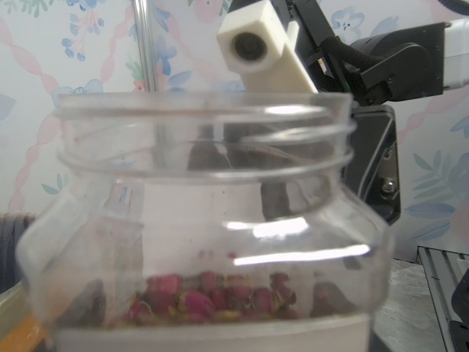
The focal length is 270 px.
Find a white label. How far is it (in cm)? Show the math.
Location: (319, 350)
Edge pixels: (55, 346), (367, 346)
Size in the image = 367 - 55 = 312 px
Physical size ≈ 6.4 cm
Depth = focal length * physical size / size in the image = 270 * 6.4 / 312 = 5.5 cm
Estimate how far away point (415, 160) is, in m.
0.592
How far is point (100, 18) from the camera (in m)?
0.733
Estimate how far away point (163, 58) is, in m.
0.859
